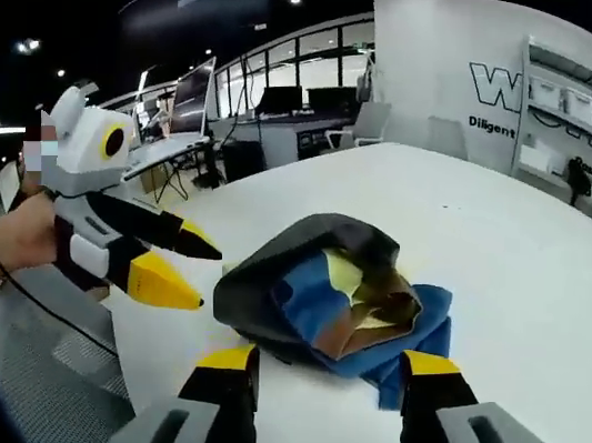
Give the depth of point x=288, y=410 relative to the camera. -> Roughly 0.14 m from the viewpoint.
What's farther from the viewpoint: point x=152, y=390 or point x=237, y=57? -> Point x=237, y=57 sits farther back.
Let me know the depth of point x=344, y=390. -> Estimated at 0.15 m.
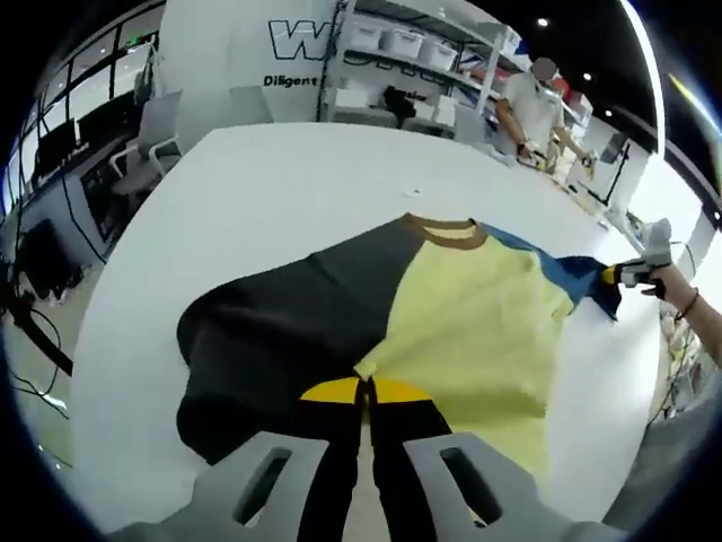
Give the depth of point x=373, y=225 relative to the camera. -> Roughly 0.30 m from the viewpoint.
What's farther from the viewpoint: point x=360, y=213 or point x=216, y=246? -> Point x=360, y=213 sits farther back.
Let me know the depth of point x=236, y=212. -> Estimated at 0.27 m.
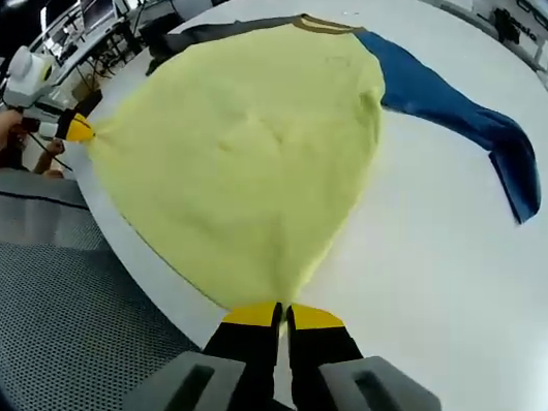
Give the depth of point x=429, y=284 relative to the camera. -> Roughly 0.12 m from the viewpoint.
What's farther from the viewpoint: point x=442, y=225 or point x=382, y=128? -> Point x=382, y=128 sits farther back.
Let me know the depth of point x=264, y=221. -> Estimated at 0.15 m.
